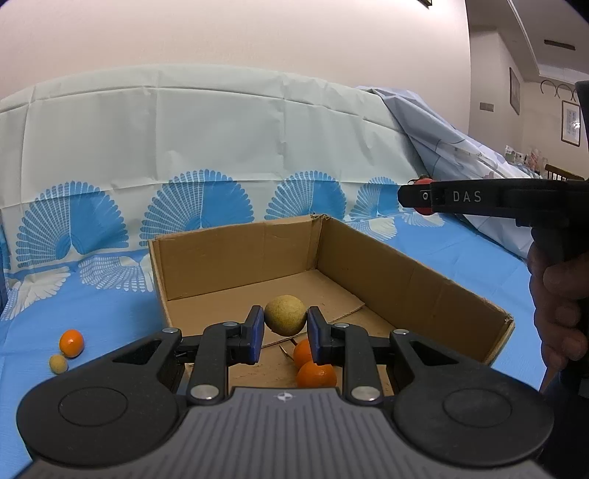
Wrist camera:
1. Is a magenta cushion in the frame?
no
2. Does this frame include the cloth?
yes
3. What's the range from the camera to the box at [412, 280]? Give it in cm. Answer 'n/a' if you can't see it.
roughly 32.8 centimeters
